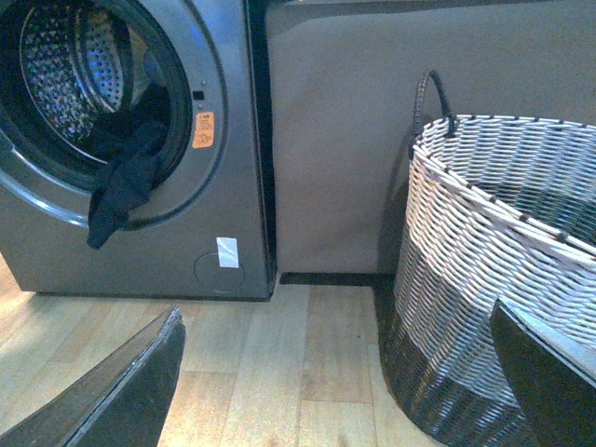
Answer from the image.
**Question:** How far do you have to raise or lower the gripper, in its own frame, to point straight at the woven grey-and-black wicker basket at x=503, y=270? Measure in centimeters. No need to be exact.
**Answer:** 16 centimeters down

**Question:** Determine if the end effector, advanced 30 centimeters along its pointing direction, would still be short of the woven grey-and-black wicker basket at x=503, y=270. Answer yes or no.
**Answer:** no

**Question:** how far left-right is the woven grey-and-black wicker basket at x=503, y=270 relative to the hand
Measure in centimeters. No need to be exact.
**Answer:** 21 centimeters right

